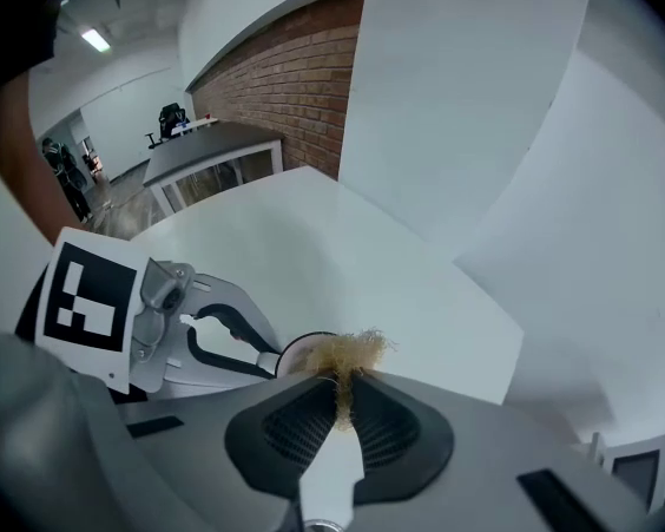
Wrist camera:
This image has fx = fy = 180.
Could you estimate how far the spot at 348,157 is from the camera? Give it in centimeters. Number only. 47.7
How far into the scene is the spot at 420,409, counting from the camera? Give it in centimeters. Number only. 5.2
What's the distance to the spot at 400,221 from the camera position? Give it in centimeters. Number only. 44.4
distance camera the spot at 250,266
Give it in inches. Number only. 12.7
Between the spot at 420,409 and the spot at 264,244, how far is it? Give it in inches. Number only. 14.4
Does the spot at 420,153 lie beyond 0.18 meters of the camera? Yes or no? yes
